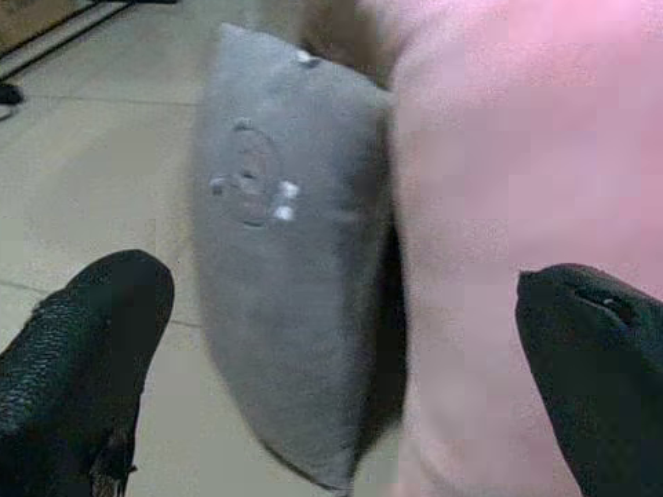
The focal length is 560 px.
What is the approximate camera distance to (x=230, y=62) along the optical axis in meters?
0.472

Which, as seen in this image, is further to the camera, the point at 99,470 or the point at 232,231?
the point at 232,231

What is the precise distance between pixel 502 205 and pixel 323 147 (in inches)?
5.99

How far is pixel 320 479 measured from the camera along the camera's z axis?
554mm

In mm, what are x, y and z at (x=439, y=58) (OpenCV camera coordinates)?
(48, -84, 250)

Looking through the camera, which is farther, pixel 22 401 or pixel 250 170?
pixel 250 170

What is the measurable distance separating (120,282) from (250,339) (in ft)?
1.284

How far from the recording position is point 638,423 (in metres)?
0.073

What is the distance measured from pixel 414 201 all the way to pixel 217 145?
0.210m

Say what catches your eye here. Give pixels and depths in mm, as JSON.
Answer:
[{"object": "grey pillow", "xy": [281, 256], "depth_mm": 404}]

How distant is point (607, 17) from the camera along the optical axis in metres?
0.204

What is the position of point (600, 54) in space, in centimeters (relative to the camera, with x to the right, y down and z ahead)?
(9.8, -7.1, 20.8)

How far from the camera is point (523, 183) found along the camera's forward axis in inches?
9.50

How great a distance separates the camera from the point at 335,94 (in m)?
0.376

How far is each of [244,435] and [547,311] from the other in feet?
1.852

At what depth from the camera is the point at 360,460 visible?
1.888 feet

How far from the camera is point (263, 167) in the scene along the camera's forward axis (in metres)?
0.399

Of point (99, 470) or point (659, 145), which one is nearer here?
point (99, 470)
